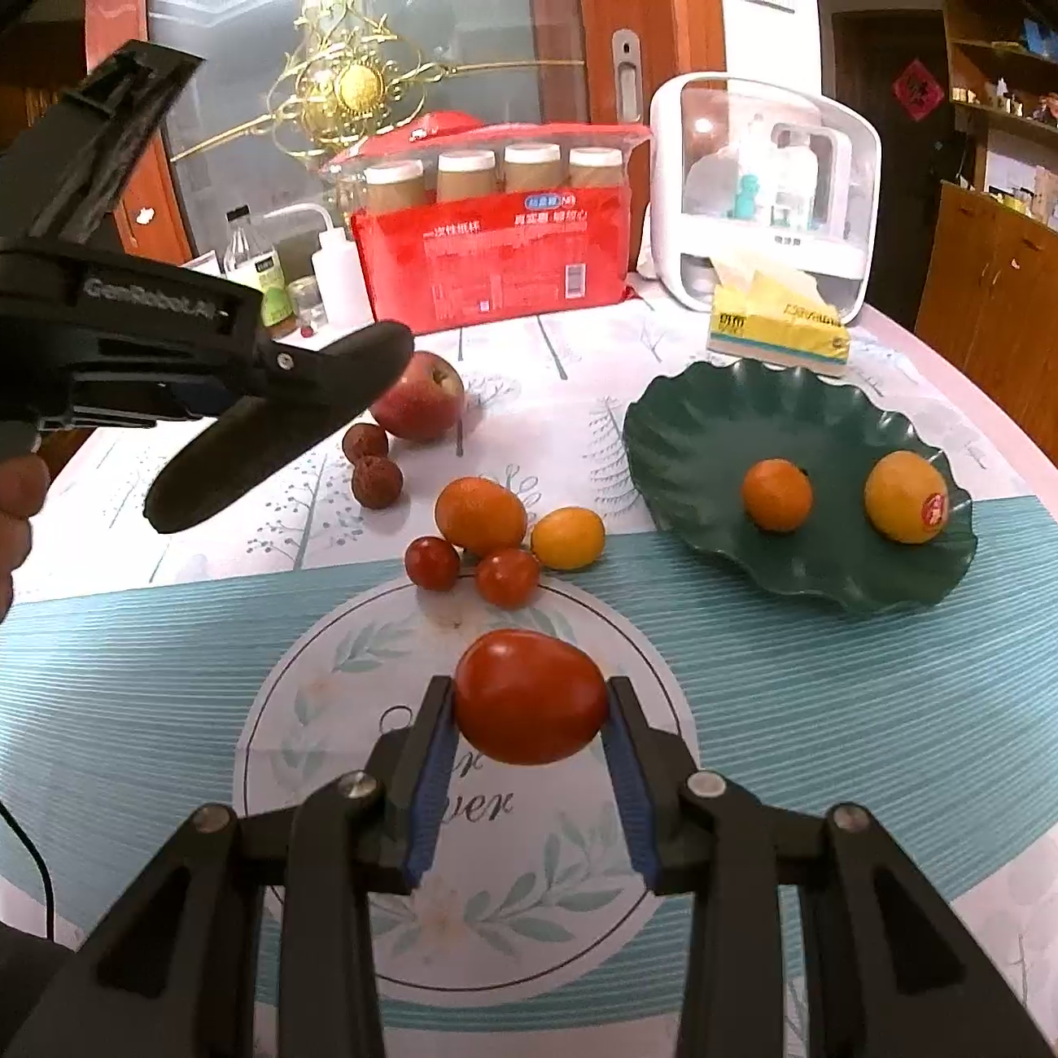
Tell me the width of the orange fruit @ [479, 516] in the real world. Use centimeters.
4.6

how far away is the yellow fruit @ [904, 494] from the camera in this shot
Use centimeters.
21.4

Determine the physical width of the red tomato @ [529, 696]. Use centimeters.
3.5

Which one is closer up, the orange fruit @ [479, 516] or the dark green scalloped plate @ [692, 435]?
orange fruit

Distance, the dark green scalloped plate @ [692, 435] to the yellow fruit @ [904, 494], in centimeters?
14.6

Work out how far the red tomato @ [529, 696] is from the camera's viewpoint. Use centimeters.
10.6

